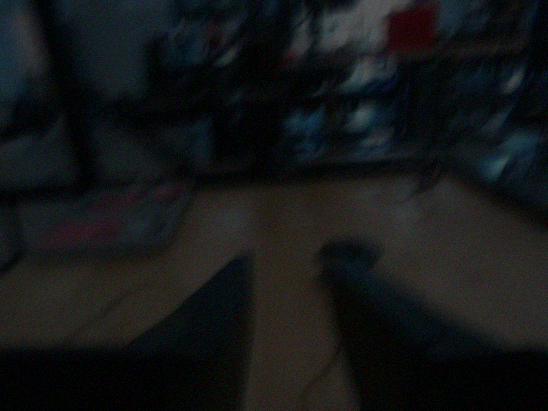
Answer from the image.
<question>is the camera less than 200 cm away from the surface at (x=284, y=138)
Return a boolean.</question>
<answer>True</answer>
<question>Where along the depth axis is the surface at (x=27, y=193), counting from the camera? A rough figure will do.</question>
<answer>I'd say 74 cm.</answer>
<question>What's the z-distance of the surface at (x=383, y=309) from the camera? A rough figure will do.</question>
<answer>The camera is 7 cm from the surface at (x=383, y=309).</answer>
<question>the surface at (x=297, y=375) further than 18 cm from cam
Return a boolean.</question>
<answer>True</answer>
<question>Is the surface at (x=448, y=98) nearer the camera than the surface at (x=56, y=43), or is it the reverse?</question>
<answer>It's the surface at (x=56, y=43).</answer>
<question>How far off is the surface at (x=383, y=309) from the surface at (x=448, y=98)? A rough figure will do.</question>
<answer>About 266 cm.</answer>
